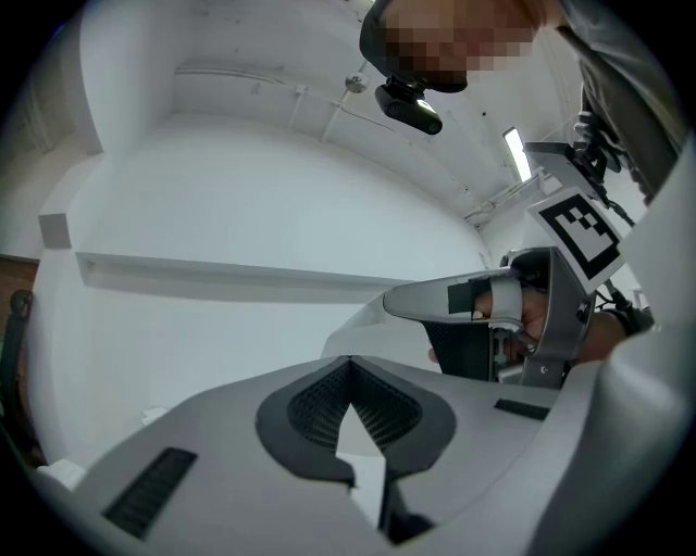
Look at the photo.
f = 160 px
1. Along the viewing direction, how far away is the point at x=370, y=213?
The camera is 135.0 cm from the point at x=370, y=213.
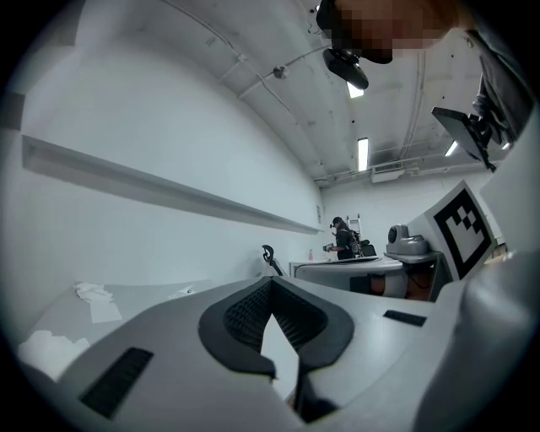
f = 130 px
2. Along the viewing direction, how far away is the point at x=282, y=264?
The camera is 193.3 cm from the point at x=282, y=264.
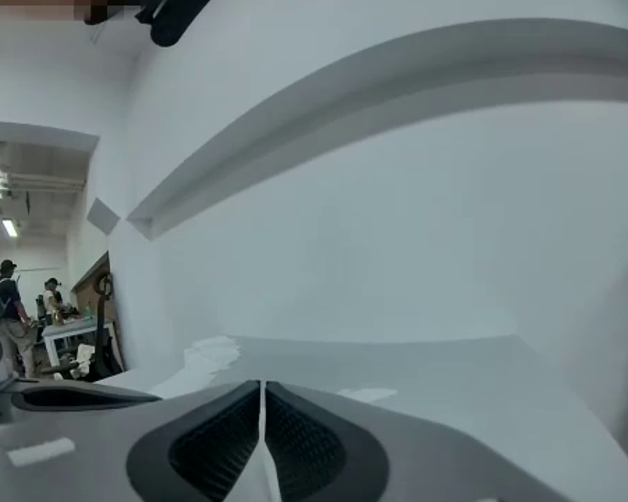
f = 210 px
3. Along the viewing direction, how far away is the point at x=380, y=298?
The camera is 55.7 cm from the point at x=380, y=298.
